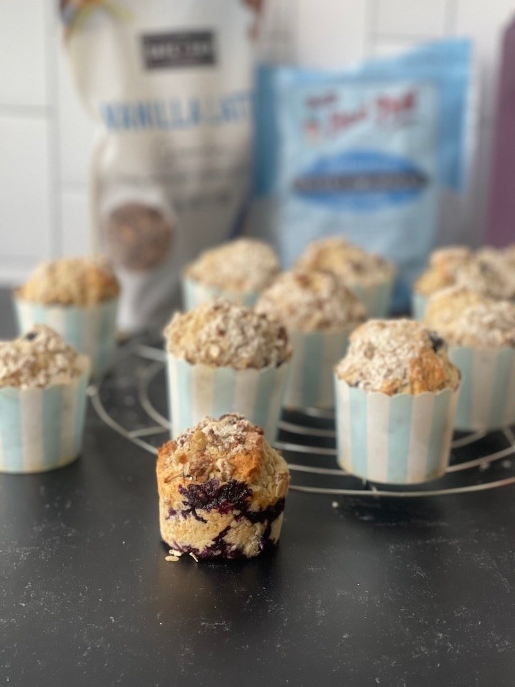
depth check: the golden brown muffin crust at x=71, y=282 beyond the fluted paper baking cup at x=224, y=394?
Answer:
Yep
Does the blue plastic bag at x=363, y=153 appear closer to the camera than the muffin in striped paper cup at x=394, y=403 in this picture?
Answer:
Nope
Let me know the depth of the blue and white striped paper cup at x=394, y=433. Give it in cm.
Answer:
63.0 cm
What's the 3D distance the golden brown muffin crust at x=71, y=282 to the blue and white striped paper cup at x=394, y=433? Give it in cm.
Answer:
22.6 cm
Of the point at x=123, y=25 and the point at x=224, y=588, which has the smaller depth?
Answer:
The point at x=224, y=588
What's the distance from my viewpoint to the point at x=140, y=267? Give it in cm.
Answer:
89.3 cm
